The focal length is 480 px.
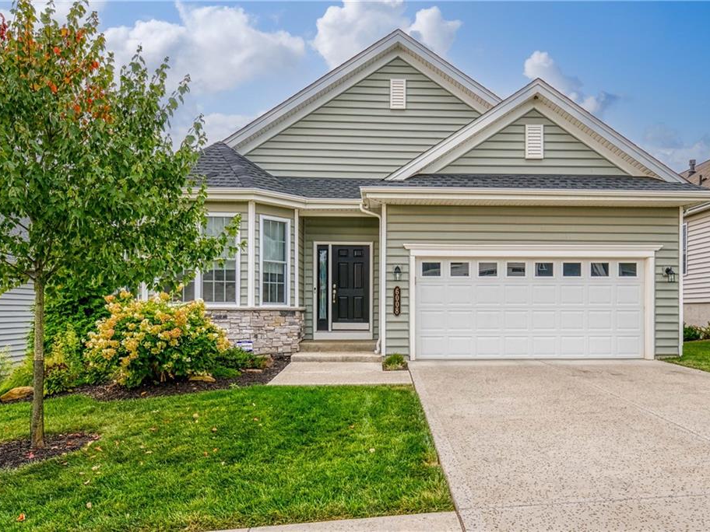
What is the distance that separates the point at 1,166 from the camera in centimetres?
399

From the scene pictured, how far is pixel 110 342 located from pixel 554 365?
722cm

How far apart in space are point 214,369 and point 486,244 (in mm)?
5350

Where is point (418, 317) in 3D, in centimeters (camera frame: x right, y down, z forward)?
(121, 99, 918)

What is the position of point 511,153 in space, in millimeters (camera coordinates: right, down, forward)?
(3112, -2240, 9572)

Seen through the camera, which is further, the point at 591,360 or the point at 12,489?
the point at 591,360

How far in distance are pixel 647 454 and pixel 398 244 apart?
18.8 ft

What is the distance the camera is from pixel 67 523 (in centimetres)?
324

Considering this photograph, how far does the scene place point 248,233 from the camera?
373 inches

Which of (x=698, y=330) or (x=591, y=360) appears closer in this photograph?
(x=591, y=360)

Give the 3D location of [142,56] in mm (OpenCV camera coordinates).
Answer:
(-2123, -2101, 4898)

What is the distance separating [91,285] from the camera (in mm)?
5206

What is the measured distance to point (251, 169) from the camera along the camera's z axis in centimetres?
1056

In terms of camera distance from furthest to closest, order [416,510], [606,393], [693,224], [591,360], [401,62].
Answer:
[693,224] > [401,62] > [591,360] > [606,393] > [416,510]

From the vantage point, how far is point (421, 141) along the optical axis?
11.7 metres

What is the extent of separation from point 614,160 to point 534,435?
23.3 ft

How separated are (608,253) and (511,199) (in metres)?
2.21

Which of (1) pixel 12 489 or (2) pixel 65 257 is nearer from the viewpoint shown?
(1) pixel 12 489

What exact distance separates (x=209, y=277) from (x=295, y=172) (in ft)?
11.7

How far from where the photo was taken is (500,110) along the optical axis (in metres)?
9.37

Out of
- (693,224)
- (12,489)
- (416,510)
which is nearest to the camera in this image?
(416,510)

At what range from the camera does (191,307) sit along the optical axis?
25.0ft

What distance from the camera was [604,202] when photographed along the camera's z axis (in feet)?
29.3
